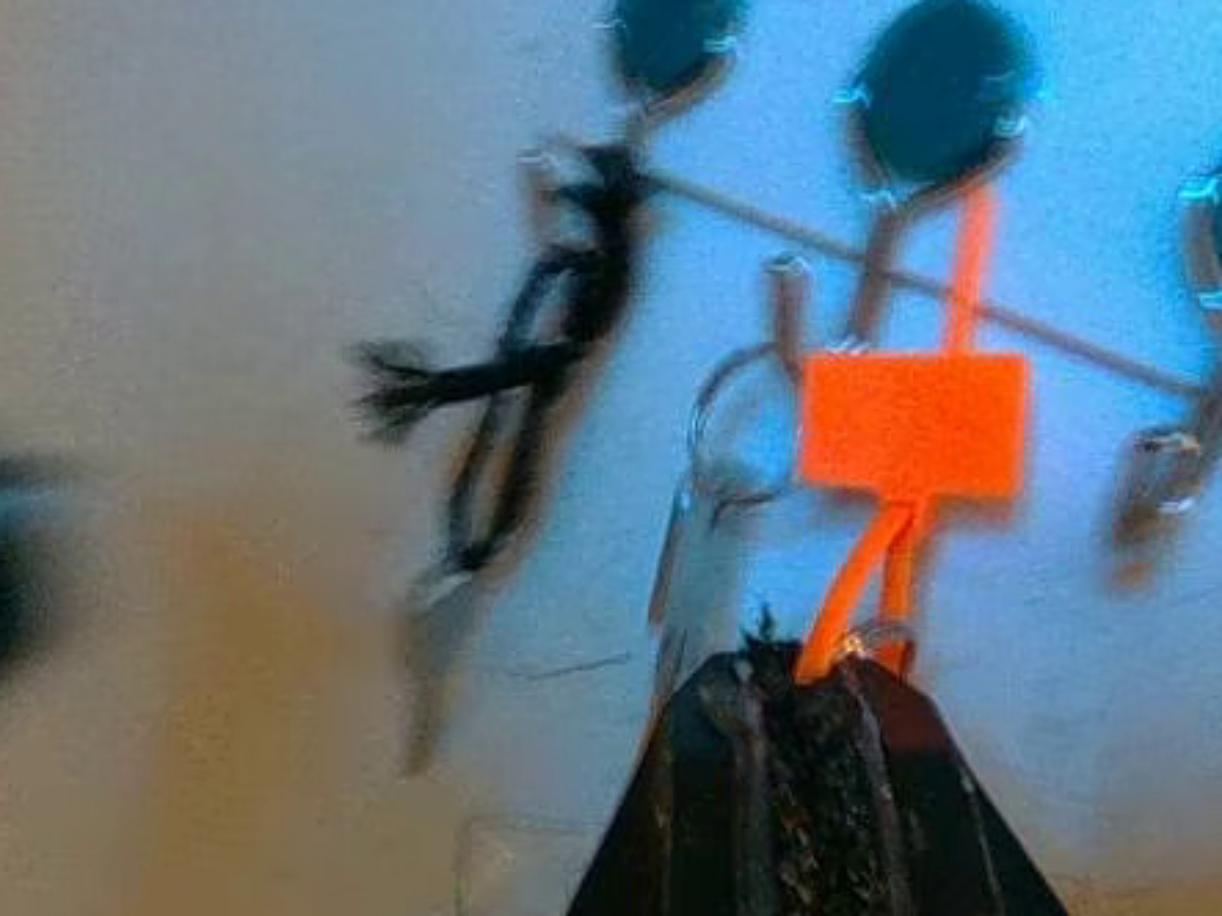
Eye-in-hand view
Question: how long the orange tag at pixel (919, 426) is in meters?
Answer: 0.024 m

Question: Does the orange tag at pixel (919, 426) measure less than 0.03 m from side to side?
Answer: yes

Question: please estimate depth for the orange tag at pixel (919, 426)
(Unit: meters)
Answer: 0.116 m

